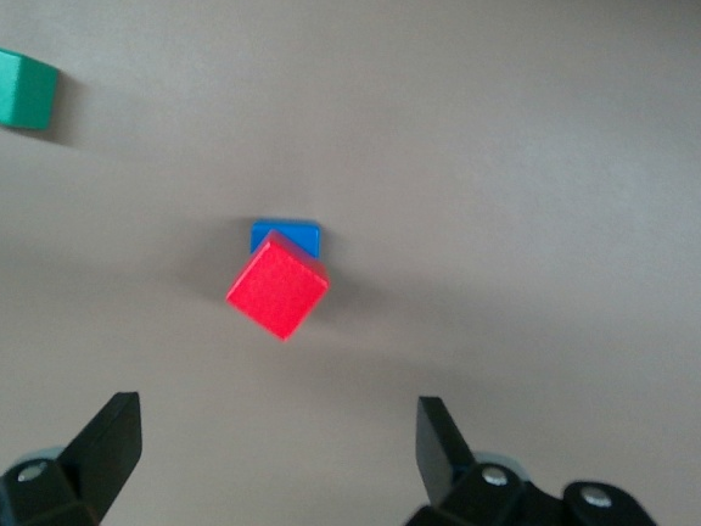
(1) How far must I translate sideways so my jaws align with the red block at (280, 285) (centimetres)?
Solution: left: 1 centimeter
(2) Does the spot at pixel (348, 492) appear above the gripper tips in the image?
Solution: no
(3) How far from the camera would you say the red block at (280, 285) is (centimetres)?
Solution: approximately 29 centimeters
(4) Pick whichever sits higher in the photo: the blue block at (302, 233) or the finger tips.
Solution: the blue block at (302, 233)
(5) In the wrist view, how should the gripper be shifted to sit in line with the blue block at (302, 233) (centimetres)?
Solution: right: 0 centimeters, then up: 4 centimeters
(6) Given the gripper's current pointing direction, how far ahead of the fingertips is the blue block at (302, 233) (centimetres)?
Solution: approximately 19 centimeters
